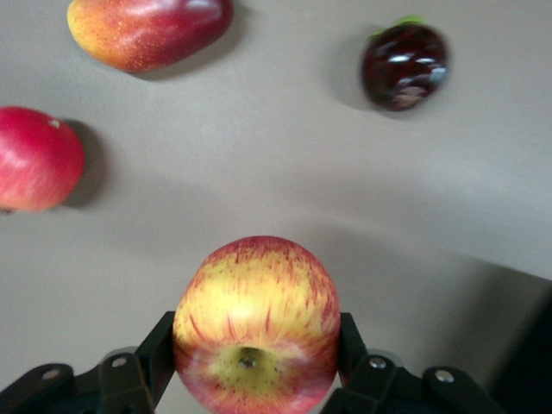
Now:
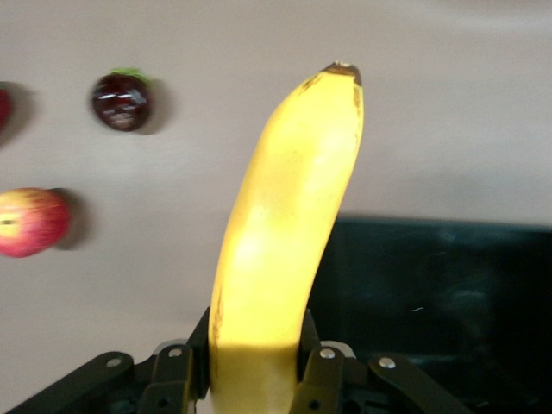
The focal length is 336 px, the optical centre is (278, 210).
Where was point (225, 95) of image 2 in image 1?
[519, 99]
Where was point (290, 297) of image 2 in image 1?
moved
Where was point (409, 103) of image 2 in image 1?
out of view
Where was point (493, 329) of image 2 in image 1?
out of view
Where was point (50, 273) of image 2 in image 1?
[194, 259]
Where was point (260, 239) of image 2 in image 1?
out of view
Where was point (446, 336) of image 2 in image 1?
out of view
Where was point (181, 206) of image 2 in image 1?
[401, 225]
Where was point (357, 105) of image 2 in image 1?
out of view
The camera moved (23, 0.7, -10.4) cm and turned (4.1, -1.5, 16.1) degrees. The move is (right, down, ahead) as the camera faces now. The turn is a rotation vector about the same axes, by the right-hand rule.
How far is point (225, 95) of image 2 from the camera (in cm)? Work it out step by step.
Same point in image 1: (519, 99)
Lens distortion: small
Corrected for the turn = (519, 99) rotated by (-4.1, 1.5, -16.1) degrees = (489, 61)
Disparity in x = 489 − 225 = 264 px
Pixels from centre = 489 − 278 = 211 px
Depth = (focal length × move right − pixels from centre × move ahead) ÷ disparity = (336 × 23 − 211 × (-10.4)) ÷ 264 = (7728 − (-2194.4)) ÷ 264 = 9922.4 ÷ 264 = 37.6 cm
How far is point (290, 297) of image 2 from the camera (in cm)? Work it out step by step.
Same point in image 1: it moved, so can't triangulate
Depth ≈ 11.7 cm
